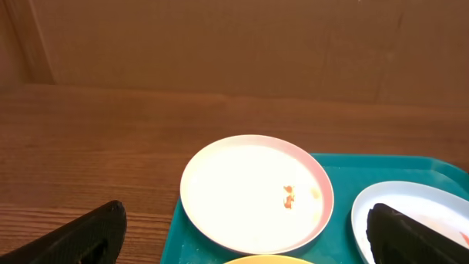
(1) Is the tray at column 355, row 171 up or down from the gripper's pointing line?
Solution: down
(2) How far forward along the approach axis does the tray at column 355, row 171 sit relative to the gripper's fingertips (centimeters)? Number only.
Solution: 24.3
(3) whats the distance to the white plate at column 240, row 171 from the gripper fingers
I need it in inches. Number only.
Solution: 10.2
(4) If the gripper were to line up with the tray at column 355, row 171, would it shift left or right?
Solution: right
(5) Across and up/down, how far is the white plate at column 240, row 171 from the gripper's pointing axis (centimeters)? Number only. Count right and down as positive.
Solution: -1.0, 14.0
